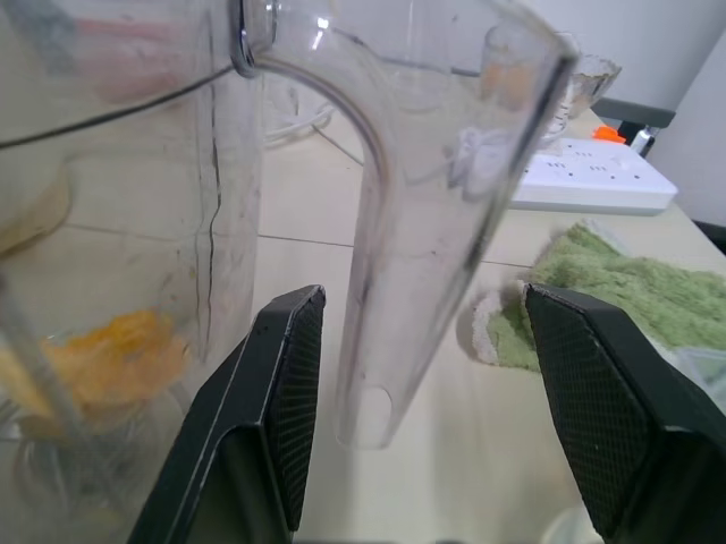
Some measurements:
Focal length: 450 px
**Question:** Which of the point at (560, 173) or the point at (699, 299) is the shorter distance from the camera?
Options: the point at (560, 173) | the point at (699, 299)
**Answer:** the point at (699, 299)

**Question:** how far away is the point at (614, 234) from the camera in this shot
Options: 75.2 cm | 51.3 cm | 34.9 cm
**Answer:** 34.9 cm

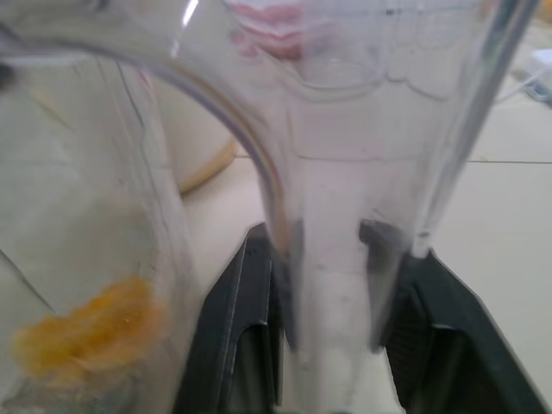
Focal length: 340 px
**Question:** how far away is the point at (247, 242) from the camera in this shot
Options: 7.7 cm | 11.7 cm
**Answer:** 7.7 cm

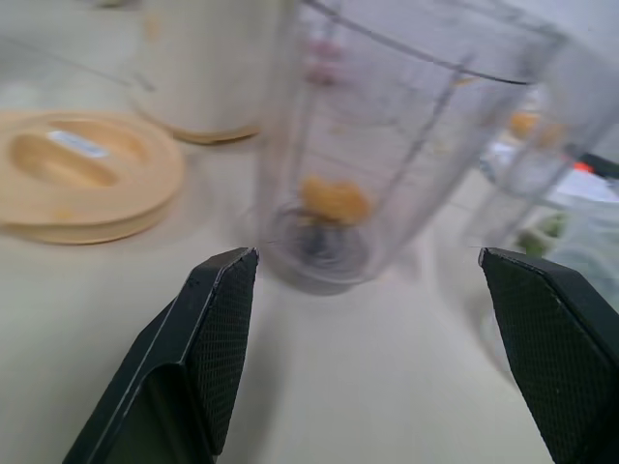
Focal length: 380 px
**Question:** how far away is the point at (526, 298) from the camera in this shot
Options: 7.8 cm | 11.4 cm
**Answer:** 7.8 cm

